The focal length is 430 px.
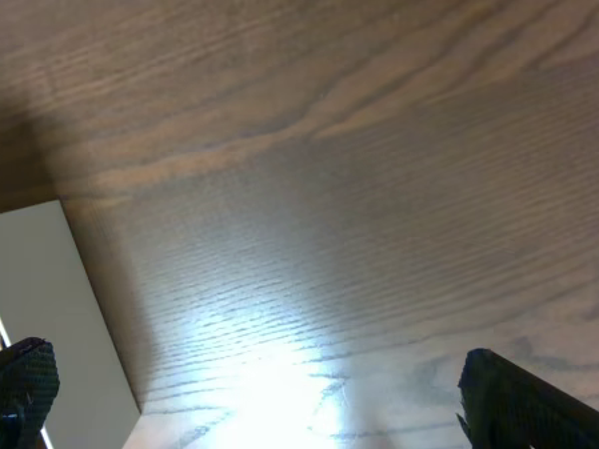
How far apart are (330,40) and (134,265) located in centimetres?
21.5

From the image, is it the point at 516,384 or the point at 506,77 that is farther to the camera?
the point at 506,77

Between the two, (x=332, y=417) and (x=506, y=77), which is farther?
(x=332, y=417)

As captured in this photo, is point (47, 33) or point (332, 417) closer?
point (47, 33)

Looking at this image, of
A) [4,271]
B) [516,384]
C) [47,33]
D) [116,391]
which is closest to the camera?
[516,384]

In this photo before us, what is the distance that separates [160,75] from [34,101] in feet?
0.321

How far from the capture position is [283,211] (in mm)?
313

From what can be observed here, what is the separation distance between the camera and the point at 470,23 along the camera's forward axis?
29.2cm

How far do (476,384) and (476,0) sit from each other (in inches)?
10.87

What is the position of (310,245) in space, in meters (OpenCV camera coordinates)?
(0.007, 0.015, 0.318)

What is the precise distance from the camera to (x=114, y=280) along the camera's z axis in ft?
1.054

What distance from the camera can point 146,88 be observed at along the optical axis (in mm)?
296

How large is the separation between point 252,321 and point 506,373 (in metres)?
0.259

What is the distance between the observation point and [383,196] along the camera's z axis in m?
0.312

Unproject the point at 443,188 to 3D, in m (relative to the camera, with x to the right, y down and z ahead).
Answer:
(0.098, -0.025, 0.311)

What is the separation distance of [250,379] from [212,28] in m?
0.260

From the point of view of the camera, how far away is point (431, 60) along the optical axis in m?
0.296

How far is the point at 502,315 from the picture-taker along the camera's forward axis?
32.8cm

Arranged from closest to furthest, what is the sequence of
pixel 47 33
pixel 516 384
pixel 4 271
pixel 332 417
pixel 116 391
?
pixel 516 384
pixel 4 271
pixel 47 33
pixel 116 391
pixel 332 417

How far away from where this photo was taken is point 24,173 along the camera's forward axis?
1.003 ft

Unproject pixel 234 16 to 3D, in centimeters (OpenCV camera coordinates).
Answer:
(-4.5, -14.2, 28.9)

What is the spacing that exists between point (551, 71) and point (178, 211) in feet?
0.885

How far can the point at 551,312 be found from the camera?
1.074 feet
